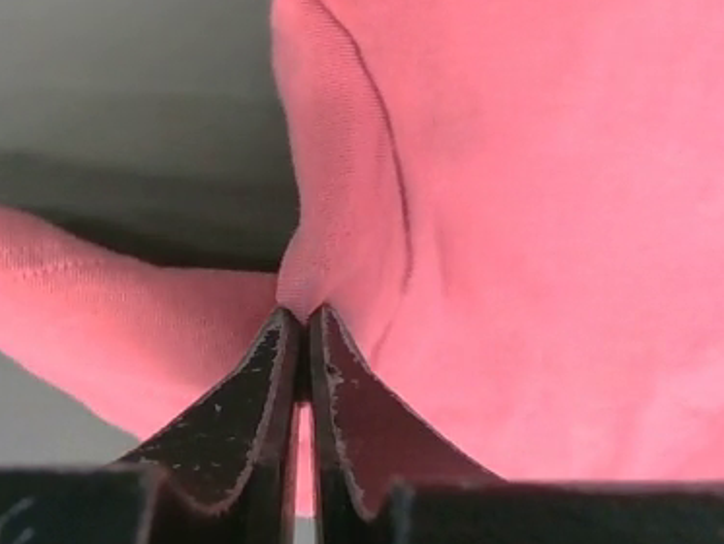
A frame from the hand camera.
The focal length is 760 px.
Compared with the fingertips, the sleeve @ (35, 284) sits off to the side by 2.8in left.
